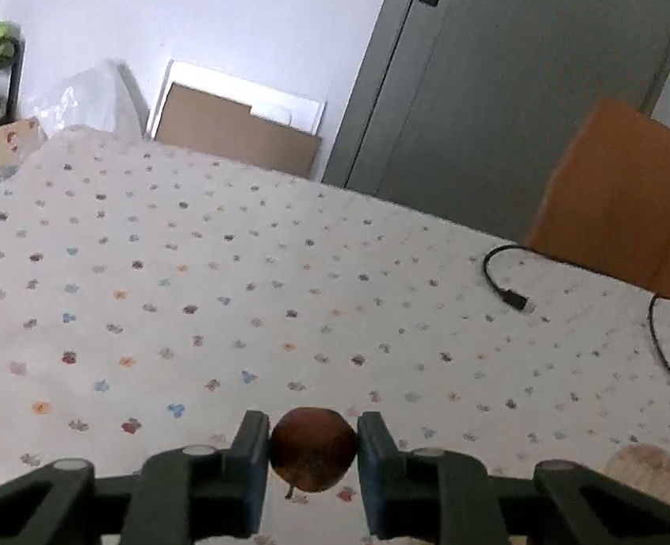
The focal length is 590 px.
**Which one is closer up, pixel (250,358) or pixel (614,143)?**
pixel (250,358)

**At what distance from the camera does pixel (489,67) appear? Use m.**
1.516

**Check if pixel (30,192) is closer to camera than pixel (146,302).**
No

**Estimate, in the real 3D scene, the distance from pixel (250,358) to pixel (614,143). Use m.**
0.576

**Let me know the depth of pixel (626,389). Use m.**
0.355

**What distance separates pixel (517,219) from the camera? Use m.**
1.726

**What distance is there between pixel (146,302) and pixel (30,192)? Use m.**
0.124

